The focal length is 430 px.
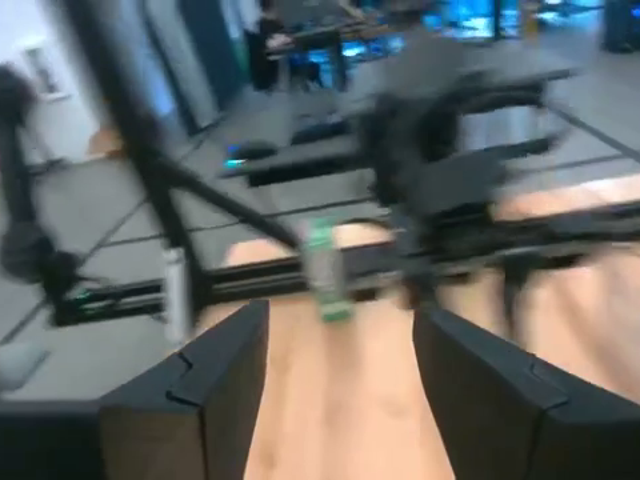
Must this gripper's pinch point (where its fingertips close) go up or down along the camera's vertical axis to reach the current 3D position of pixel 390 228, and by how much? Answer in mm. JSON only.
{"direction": "up", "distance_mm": 38}

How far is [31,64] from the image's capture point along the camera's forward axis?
14.871 feet

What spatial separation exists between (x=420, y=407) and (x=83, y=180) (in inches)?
206.90

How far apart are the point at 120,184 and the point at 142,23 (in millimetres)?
1633

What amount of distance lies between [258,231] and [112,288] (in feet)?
1.025

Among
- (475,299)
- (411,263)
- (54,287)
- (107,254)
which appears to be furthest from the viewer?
(107,254)

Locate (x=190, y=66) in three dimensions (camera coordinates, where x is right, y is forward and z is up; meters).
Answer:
(-1.400, 4.618, 1.873)

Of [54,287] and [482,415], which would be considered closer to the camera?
[482,415]

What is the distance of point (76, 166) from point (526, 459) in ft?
19.710

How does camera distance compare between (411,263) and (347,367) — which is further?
(347,367)

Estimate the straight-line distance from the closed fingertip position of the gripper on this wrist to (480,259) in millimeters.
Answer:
241

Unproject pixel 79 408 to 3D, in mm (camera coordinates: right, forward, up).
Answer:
(-20, 35, -14)

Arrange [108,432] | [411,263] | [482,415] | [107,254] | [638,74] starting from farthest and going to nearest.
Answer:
[638,74]
[107,254]
[411,263]
[482,415]
[108,432]

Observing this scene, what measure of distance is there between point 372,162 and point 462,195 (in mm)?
702

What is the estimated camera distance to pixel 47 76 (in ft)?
15.231

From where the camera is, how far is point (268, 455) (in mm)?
422

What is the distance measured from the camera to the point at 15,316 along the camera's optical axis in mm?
2427

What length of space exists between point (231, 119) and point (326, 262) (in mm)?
4749

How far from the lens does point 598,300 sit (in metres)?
0.500

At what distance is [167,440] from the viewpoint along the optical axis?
0.048m

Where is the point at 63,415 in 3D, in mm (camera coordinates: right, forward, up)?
(-21, 35, -14)

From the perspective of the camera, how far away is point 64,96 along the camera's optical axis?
4800mm

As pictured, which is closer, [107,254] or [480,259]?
[480,259]

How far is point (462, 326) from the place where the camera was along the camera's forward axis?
8.9 centimetres

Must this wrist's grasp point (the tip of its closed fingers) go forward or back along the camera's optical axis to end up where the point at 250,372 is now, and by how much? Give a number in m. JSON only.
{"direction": "back", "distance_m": 0.026}

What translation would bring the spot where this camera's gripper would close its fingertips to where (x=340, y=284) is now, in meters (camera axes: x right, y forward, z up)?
(0.018, 0.435, -0.037)

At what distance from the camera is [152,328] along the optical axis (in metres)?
0.686
